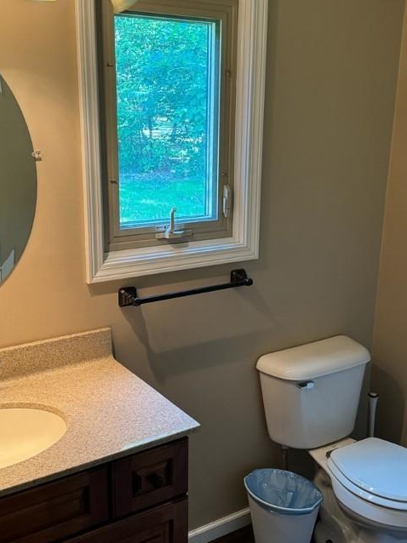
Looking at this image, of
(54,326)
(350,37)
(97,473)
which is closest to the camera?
(97,473)

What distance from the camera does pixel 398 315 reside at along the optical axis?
8.22 ft

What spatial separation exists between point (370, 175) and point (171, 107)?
937 millimetres

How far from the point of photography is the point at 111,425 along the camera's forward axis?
1.50 m

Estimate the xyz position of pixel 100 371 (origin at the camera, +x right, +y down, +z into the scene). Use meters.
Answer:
(-0.32, 0.31, 1.80)

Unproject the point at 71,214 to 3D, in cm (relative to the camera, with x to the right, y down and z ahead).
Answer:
(-39, -17, 175)

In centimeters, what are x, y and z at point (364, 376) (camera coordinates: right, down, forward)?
(70, 46, 256)

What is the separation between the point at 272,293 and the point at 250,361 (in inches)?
10.9

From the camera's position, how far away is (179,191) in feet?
6.53

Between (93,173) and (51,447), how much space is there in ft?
2.58

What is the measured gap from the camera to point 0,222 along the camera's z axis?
1.65m

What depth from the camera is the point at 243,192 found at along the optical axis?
2055 mm

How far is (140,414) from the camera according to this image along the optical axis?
1.55m

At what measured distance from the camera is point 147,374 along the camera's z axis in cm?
202

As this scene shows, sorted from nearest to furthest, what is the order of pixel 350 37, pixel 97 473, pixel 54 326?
pixel 97 473
pixel 54 326
pixel 350 37

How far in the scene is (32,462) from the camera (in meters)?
1.34

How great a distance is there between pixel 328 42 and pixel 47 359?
1.47 meters

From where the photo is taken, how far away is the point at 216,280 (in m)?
2.10

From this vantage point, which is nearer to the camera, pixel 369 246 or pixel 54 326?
pixel 54 326

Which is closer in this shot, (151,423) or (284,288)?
(151,423)

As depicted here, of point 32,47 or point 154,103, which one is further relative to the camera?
point 154,103

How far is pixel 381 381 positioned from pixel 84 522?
166 centimetres

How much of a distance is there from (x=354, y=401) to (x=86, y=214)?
1341 mm
